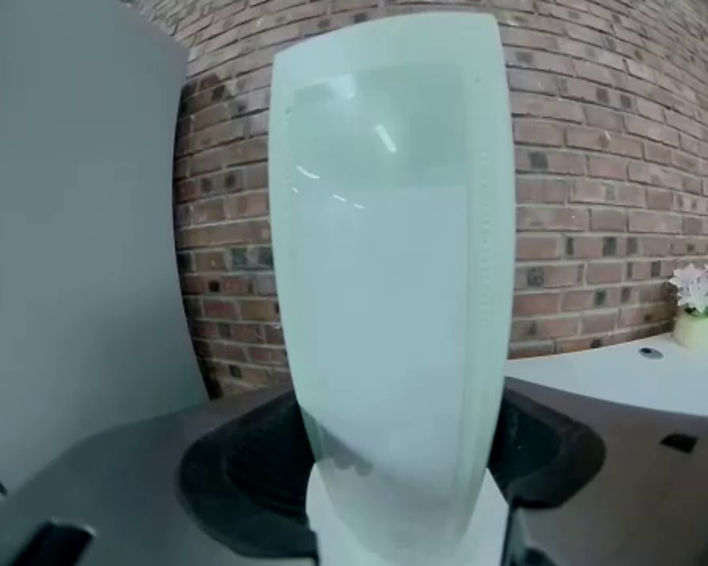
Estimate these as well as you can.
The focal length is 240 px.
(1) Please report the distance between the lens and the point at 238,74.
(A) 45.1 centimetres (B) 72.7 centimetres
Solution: A
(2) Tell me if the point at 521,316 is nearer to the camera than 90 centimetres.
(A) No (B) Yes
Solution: B
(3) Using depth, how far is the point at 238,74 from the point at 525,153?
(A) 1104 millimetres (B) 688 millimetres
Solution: B
